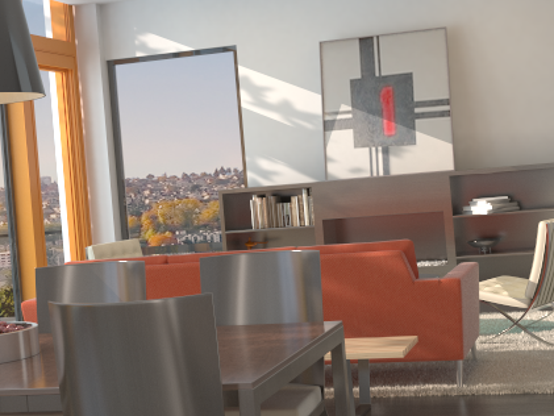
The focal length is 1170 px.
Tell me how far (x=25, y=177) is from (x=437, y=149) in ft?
12.4

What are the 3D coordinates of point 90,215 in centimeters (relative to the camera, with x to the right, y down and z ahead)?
(-192, 7, 1191)

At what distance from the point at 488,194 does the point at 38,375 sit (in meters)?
7.75

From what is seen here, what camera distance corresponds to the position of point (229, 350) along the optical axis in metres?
3.73

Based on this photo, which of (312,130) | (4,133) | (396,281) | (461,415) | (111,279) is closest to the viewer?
(111,279)

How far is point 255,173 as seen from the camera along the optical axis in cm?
1151

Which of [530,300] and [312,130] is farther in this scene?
[312,130]

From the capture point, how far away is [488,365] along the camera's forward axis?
6.98 meters

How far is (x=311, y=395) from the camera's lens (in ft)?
13.6

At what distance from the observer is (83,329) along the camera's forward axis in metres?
3.02

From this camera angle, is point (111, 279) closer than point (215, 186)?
Yes

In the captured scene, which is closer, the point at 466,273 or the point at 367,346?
the point at 367,346

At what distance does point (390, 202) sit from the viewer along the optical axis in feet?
34.4

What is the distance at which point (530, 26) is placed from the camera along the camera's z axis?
1076cm

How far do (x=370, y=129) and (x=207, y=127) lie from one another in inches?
69.4

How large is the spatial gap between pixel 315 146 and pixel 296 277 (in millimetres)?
6944

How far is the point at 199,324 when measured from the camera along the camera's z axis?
3.03 m

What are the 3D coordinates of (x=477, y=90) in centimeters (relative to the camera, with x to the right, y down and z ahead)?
(186, -110, 1091)

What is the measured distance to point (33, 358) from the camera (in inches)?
154

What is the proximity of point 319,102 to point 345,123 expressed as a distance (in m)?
0.47

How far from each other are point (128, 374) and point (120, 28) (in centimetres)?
917

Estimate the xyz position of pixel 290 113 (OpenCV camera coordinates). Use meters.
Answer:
(0.13, -0.92, 11.38)

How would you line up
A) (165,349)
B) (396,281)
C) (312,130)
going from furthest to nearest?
(312,130) > (396,281) > (165,349)
